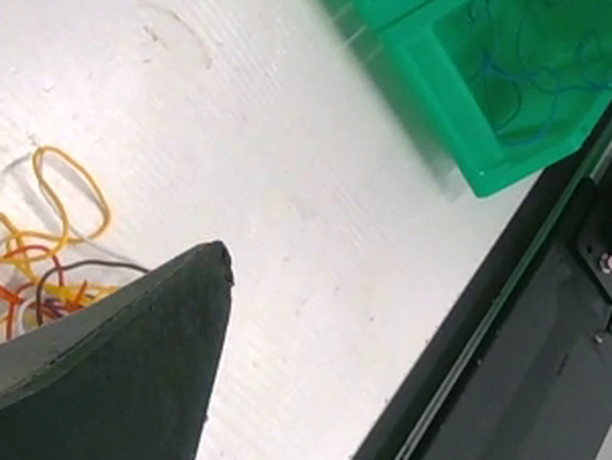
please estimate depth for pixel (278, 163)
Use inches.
17.0 inches
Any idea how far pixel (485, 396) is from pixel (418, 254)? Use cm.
10.1 centimeters
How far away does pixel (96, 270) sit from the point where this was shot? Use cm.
37.4 centimeters
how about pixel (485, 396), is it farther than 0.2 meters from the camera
yep
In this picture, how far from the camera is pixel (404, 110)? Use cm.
48.5 centimeters
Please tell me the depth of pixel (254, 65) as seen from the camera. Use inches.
16.9 inches
